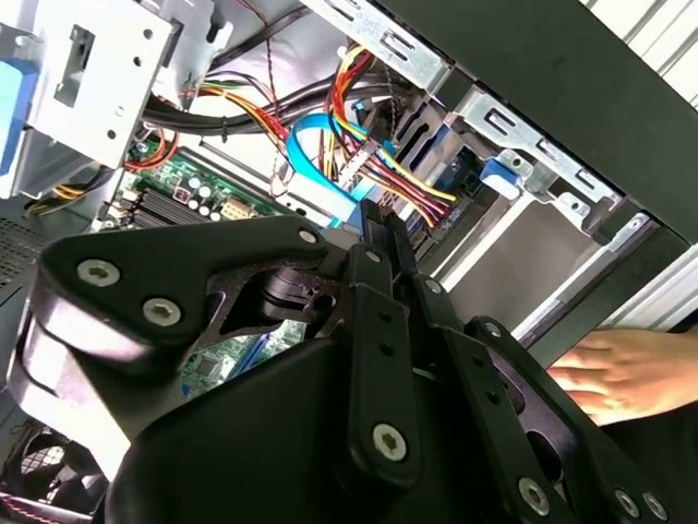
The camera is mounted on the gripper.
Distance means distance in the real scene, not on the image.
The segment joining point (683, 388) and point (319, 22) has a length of 44.4 cm.
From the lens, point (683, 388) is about 39.5 cm away.
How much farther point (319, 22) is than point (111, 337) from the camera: 22.0 cm.
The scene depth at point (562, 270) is 21.6 cm.
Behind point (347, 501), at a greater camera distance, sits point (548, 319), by 14.6 cm.
